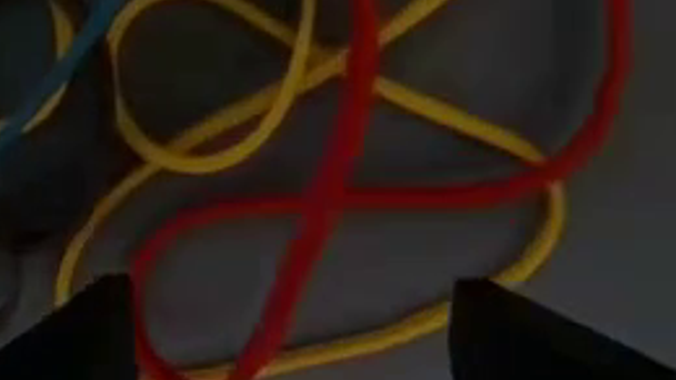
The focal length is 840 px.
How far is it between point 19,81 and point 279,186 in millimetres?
37

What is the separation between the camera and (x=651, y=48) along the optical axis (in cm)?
11.8

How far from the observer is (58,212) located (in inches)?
4.43

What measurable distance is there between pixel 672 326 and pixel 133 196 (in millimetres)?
88

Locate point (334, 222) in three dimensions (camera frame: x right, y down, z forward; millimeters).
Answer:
(-1, 5, 122)

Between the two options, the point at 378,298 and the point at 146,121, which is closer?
the point at 146,121

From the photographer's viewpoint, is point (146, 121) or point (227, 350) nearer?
point (146, 121)

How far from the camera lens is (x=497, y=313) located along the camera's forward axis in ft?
0.32

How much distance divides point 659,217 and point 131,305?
8.0 cm

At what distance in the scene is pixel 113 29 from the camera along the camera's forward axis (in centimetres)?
10.2

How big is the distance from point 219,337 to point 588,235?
2.26 inches

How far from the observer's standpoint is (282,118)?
0.359 ft

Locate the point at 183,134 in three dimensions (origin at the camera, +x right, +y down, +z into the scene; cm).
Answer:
(-2.1, -0.7, 11.0)

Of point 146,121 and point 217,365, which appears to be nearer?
point 146,121

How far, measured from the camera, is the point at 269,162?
4.50 inches

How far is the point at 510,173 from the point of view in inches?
4.83

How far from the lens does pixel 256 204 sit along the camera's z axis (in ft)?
0.38

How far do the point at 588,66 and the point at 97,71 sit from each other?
65 mm

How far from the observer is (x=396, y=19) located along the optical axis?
0.11 meters

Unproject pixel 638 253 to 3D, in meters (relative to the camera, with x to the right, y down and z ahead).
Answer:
(0.045, 0.010, 0.134)
